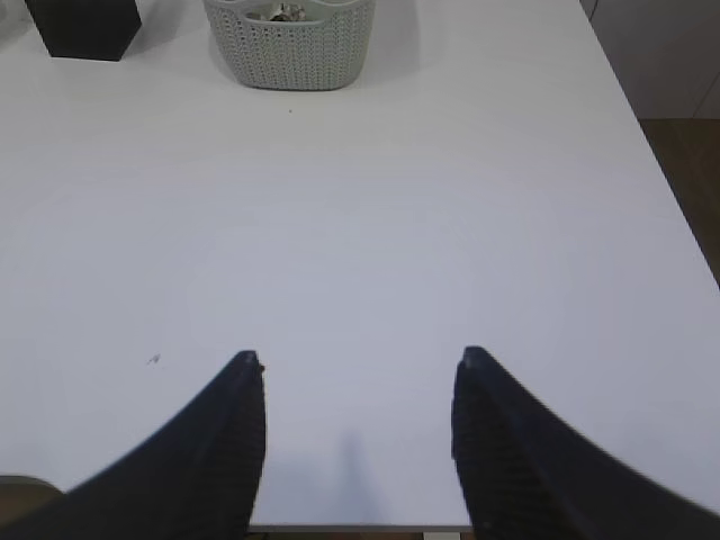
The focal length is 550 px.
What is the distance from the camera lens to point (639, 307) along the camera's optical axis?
1.259 ft

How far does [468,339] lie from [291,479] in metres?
0.14

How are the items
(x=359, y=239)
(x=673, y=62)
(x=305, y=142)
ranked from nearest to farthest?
(x=359, y=239)
(x=305, y=142)
(x=673, y=62)

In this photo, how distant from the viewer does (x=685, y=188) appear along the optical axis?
1.44 m

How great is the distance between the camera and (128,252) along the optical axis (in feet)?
1.34

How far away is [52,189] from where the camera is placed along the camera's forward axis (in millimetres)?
444

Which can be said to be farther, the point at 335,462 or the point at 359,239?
the point at 359,239

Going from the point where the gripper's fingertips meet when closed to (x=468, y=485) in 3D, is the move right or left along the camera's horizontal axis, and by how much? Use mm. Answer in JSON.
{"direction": "right", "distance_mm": 22}

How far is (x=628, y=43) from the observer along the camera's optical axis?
137.3 cm

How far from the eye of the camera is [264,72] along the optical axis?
1.673 ft

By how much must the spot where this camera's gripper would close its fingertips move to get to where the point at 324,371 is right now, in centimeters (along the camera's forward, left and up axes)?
(23.1, 2.3, -5.3)

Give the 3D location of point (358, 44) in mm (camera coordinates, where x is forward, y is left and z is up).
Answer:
(500, 3, 184)

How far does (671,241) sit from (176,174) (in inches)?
15.47

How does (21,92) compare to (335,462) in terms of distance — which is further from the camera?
(21,92)

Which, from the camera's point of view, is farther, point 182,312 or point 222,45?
point 222,45

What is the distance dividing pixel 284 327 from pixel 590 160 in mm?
298

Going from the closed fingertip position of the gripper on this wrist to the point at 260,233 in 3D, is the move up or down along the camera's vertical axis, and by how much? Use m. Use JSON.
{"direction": "up", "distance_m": 0.037}

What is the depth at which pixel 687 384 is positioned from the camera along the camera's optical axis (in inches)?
13.74

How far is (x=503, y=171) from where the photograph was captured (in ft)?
1.53

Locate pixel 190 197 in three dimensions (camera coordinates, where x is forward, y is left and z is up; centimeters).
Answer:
(44.2, 13.7, 4.1)

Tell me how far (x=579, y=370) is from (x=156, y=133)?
39.0 cm

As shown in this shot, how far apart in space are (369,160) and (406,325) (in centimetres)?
16.4

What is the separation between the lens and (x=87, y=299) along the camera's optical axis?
0.38m

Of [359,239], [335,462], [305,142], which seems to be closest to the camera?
[335,462]

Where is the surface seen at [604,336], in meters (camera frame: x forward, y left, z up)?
(0.369, -0.161, -0.059)

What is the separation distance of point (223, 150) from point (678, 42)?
133.6 cm

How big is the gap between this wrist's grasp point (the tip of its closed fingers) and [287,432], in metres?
0.23
